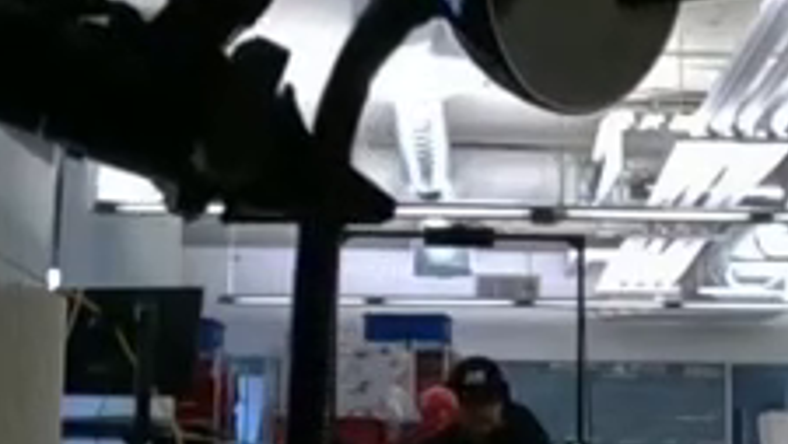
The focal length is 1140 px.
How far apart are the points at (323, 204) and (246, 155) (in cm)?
8.7
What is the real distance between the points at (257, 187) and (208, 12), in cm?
8.0
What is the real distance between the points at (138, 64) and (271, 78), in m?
0.084
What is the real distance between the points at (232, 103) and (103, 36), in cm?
9.1
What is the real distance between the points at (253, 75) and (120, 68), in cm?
8.2
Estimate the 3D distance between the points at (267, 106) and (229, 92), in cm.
1.5
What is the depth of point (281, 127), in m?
0.487
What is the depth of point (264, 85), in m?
0.434
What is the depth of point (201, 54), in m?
0.488
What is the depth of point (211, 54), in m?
0.489
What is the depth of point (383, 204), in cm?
53.4
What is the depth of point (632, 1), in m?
0.534
